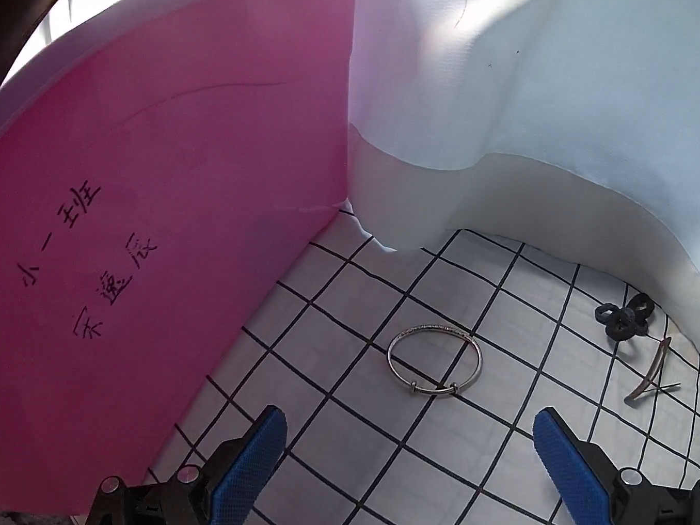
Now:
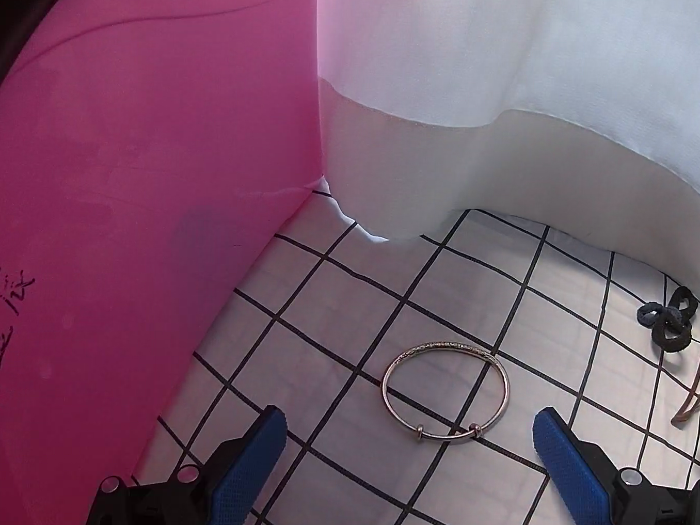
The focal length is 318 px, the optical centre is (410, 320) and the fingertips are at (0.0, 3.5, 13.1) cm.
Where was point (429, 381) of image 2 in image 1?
[422, 352]
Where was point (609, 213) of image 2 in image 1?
[574, 232]
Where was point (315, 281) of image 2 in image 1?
[340, 278]
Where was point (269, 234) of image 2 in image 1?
[305, 241]
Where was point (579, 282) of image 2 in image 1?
[546, 286]
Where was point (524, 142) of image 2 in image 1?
[502, 177]
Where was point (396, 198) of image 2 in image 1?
[403, 219]
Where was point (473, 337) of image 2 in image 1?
[456, 323]
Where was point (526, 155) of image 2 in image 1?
[504, 187]
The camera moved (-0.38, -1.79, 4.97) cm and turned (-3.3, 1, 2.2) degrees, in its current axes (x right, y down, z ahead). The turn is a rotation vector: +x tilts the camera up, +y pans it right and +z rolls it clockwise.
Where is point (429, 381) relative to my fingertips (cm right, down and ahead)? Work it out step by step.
In image 1: (422, 352)
Lens distortion: small
Corrected for the turn = (422, 352) rotated by (3.3, -1, -2.2) degrees = (417, 333)
Disparity in y = 333 - 381 = -48 px
Pixels from centre = 333 - 320 = 13 px
Depth = (focal length * move down - pixels from centre * move ahead) / disparity = (318 * (-1.79) - 13 * 4.97) / (-48) = (-569.22 - 64.61) / (-48) = -633.83 / (-48) = 13.2 cm
Right of the camera = (x - centre x) * depth / focal length = (429 - 410) * 13.2 / 318 = 0.8 cm
Down from the camera = (y - centre y) * depth / focal length = (381 - 320) * 13.2 / 318 = 2.5 cm
From the fingertips = (right, down, depth) - fingertips = (0.8, 2.5, 13.2) - (0.0, 3.5, 13.1) = (0.8, -1.0, 0.1) cm
Between the fingers? yes
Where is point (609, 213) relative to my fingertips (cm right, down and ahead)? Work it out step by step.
In image 1: (574, 232)
Lens distortion: too large to triangulate
Estimated depth ≈ 15.3 cm
Right of the camera ≈ 11.8 cm
Down from the camera ≈ -6.3 cm
From the fingertips = (right, down, depth) - fingertips = (11.8, -6.3, 15.3) - (0.0, 3.5, 13.1) = (11.8, -9.8, 2.2) cm
Between the fingers? no
